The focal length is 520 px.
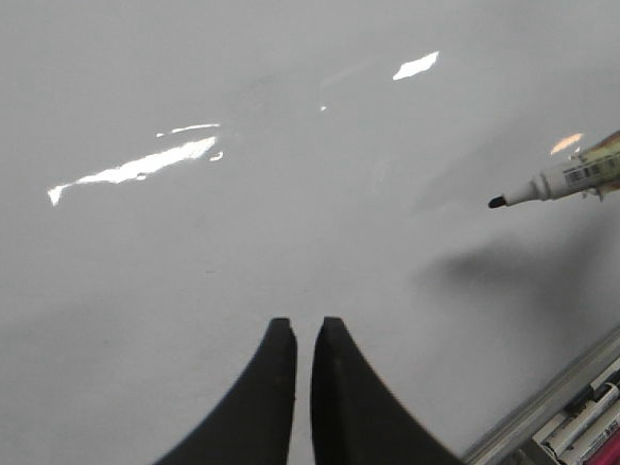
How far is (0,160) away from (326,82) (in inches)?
5.26

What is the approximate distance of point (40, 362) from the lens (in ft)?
0.612

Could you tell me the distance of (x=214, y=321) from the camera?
217 mm

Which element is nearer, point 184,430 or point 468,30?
point 184,430

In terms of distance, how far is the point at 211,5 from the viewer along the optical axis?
206mm

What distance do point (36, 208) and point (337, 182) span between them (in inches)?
4.87

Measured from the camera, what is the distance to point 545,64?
30.7 cm

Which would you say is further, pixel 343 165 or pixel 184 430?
pixel 343 165

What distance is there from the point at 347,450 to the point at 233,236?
0.513 feet

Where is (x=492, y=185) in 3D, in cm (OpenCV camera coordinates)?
(10.1, -2.6, 29.2)

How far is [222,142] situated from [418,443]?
163 millimetres

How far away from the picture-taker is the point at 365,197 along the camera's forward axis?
25.1 cm

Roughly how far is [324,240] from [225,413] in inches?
6.51

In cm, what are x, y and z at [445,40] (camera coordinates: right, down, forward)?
(7.0, -9.9, 26.8)

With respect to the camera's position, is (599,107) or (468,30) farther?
(599,107)

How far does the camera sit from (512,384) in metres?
0.308

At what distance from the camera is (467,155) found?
0.925ft

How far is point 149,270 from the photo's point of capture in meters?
0.203

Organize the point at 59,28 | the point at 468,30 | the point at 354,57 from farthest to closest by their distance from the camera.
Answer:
the point at 468,30 > the point at 354,57 > the point at 59,28

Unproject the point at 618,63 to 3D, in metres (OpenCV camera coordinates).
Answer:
(0.202, -0.111, 0.343)

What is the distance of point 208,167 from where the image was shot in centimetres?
21.1

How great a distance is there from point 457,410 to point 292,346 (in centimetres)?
21.8

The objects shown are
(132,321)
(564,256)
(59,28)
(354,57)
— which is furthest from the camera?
(564,256)
